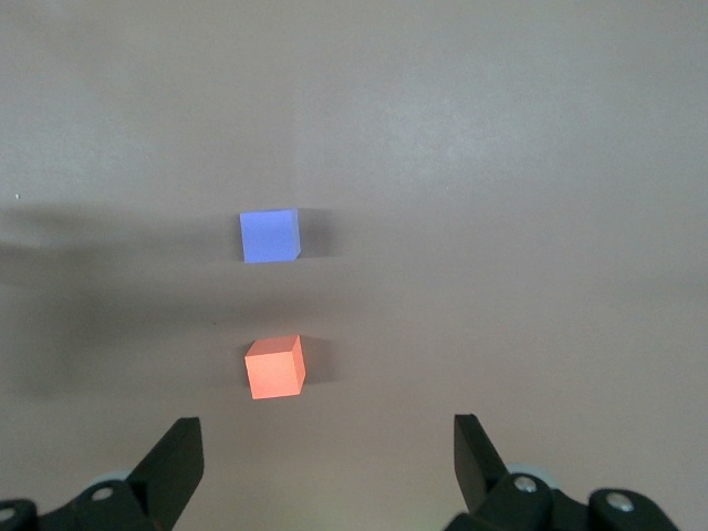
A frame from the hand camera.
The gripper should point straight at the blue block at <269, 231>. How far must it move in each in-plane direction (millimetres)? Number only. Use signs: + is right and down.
[-88, -62]

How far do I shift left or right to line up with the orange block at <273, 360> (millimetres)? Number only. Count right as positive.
-91

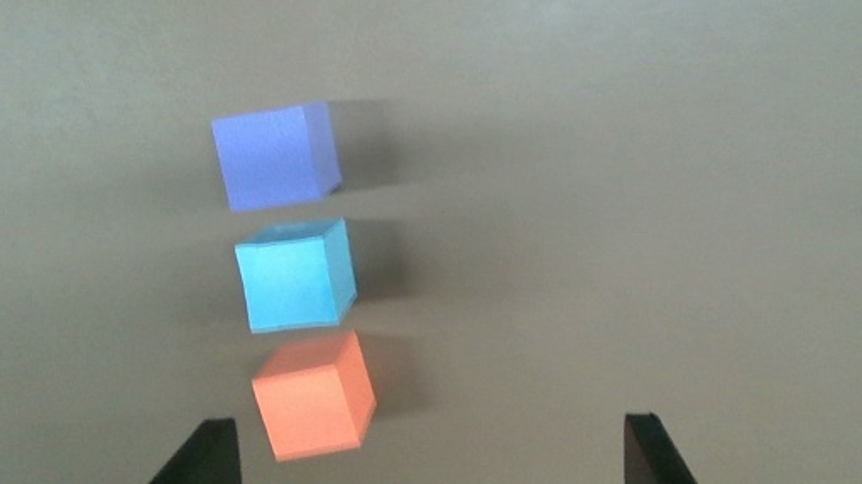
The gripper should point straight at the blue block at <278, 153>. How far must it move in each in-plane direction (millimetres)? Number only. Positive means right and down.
[-111, -53]

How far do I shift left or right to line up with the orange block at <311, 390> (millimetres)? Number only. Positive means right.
-99

